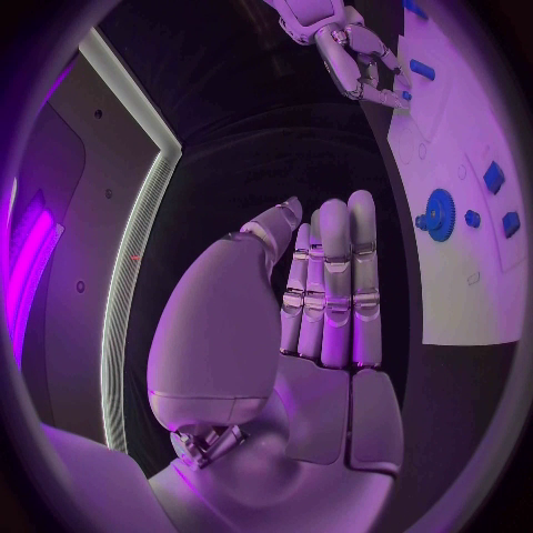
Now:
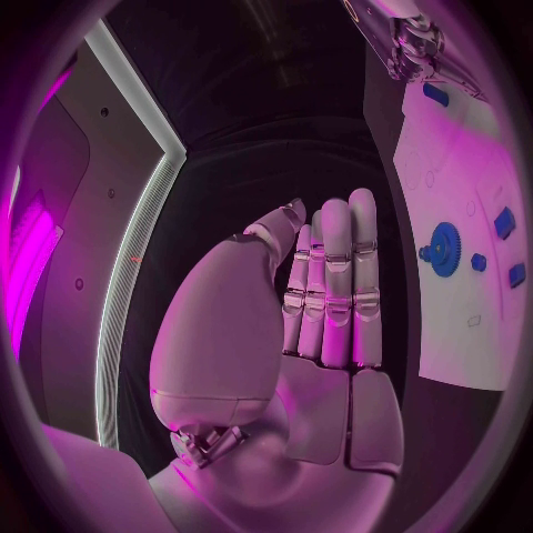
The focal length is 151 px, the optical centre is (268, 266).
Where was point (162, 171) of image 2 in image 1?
[158, 168]
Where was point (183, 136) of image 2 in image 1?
[178, 131]
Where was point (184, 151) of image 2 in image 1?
[180, 147]
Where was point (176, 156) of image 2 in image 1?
[171, 152]
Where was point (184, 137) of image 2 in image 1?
[179, 132]
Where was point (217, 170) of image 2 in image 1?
[213, 163]
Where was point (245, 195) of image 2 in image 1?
[243, 185]
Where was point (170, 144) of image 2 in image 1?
[165, 141]
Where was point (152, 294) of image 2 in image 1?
[154, 291]
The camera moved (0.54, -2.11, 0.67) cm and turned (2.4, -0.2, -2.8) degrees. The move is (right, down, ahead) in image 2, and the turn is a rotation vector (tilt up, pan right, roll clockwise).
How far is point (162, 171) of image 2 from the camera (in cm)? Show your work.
Match in image 1: (158, 168)
Lens distortion: too large to triangulate
Estimated depth ≈ 114.2 cm
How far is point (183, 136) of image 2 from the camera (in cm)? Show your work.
Match in image 1: (178, 131)
Lens distortion: too large to triangulate
Estimated depth ≈ 120.3 cm
